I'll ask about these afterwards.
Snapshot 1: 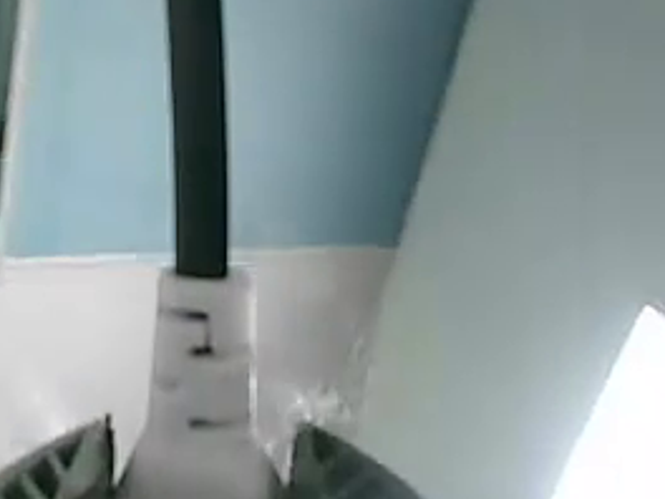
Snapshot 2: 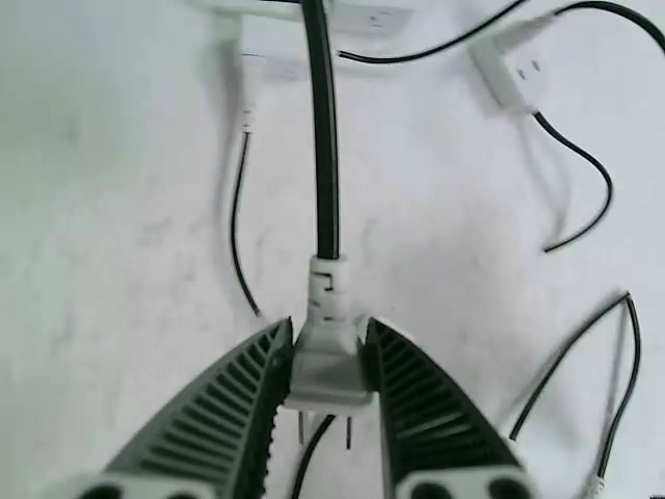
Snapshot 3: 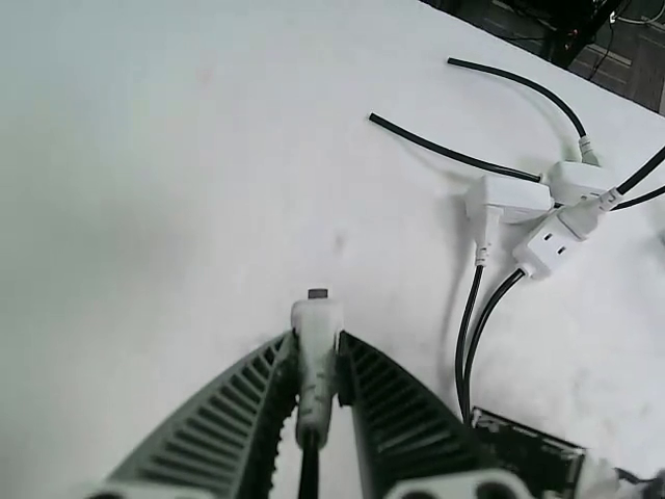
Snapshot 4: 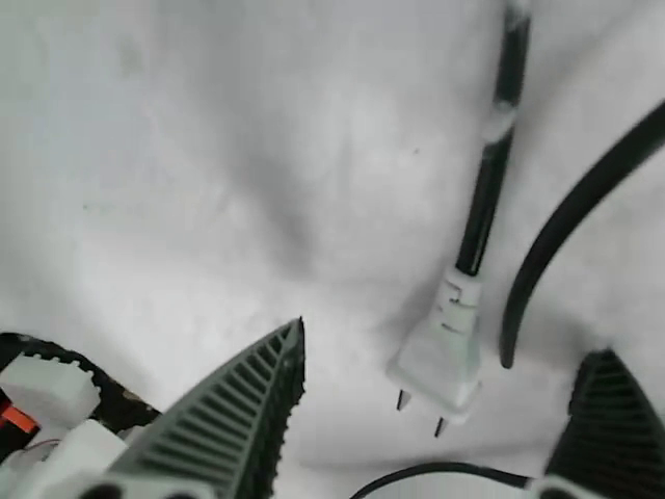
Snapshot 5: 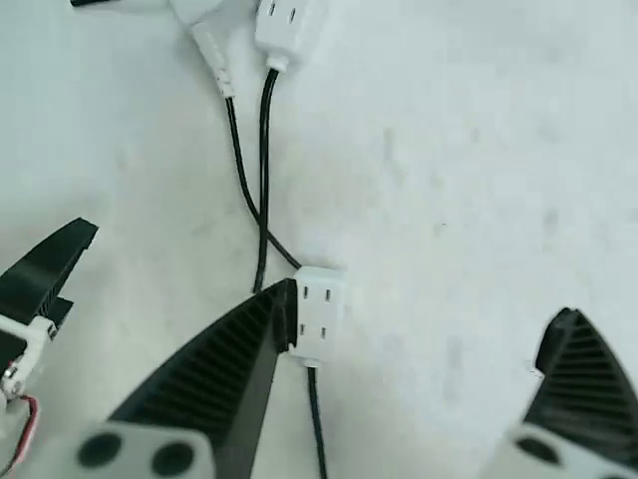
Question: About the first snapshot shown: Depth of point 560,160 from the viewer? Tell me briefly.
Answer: Point 560,160 sits about 2.13m away.

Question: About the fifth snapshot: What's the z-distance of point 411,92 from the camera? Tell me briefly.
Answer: Estimated at 0.24m.

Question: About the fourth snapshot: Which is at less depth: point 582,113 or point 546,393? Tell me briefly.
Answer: Point 582,113 is nearer.

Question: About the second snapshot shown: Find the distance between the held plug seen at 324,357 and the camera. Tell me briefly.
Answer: Close to 0.12m.

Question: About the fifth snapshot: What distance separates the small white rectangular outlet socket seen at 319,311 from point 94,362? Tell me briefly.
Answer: About 0.17m.

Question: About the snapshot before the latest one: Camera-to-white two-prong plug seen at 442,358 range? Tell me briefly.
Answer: 0.12m.

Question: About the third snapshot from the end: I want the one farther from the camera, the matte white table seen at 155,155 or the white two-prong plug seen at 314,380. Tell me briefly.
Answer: The matte white table is further.

